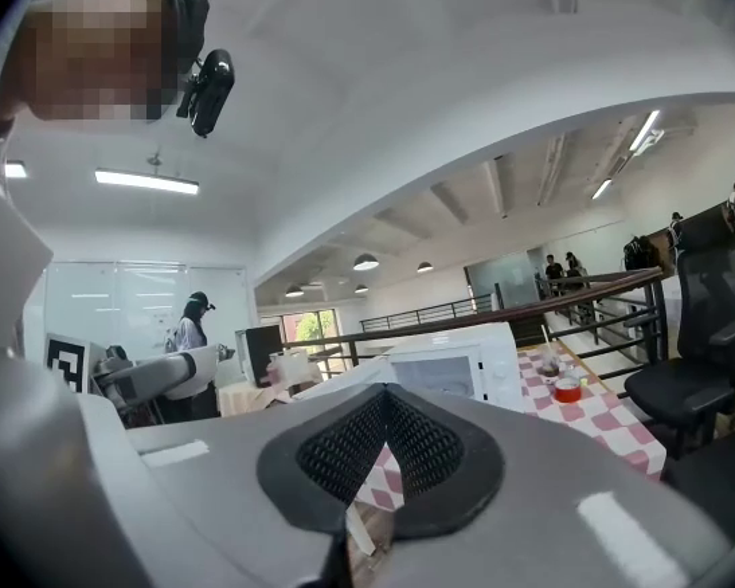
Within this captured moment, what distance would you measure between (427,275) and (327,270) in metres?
3.444

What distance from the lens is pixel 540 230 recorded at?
14.759ft

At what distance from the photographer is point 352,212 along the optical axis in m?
1.943

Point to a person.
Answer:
(196, 334)

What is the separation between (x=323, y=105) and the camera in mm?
1887

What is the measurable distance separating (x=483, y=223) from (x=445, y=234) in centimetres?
129.3

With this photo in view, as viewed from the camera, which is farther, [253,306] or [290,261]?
[253,306]

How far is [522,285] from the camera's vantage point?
5323mm

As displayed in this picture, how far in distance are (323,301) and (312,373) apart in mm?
4817

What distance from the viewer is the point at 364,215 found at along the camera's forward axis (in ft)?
6.558

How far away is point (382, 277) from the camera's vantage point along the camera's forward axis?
24.497 feet

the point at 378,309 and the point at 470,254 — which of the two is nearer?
the point at 470,254

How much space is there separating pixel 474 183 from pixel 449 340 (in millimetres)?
4895

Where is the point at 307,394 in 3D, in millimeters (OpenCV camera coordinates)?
(-147, 240, 461)

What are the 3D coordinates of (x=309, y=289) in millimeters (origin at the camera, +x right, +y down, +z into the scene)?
(-1776, -133, 6169)

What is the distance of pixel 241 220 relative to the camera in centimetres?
339.1

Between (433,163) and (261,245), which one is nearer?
(433,163)

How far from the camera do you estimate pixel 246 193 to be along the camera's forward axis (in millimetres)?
3145
